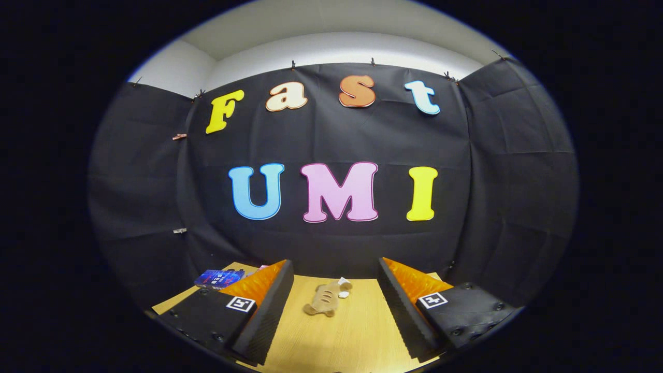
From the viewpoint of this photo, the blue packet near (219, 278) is 21.9 inches away.
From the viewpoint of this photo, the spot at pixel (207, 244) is 33.9 inches away.
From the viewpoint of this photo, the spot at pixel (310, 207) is 30.8 inches away.
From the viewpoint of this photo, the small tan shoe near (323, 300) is 19.5 inches away.
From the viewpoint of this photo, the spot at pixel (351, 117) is 30.1 inches away.
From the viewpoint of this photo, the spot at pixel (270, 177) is 30.8 inches away.
